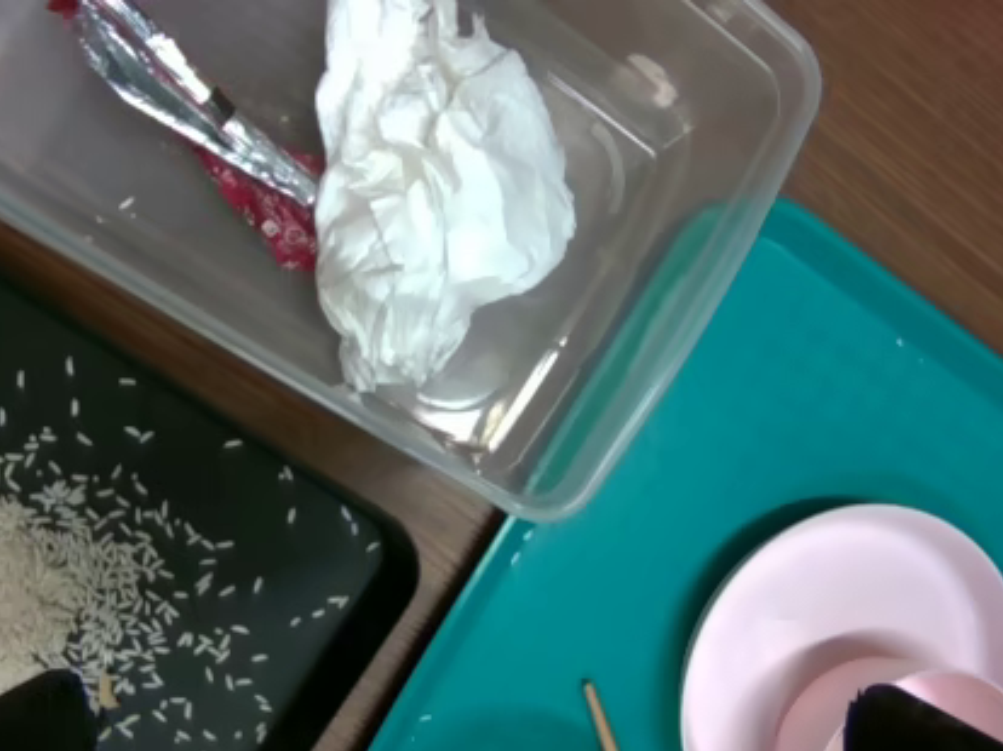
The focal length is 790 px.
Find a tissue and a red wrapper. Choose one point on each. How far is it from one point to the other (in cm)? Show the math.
Tissue: at (432, 180), depth ≈ 29.2 cm
Red wrapper: at (190, 122), depth ≈ 28.1 cm
Offset in the image plane ≈ 8.8 cm
Depth offset = 29.2 − 28.1 = 1.1 cm
Total distance = √(offset in the image plane² + depth offset²) = √(8.8² + 1.1²) = 8.9 cm
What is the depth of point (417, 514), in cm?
35.0
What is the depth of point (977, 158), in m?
0.395
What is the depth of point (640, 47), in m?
0.312
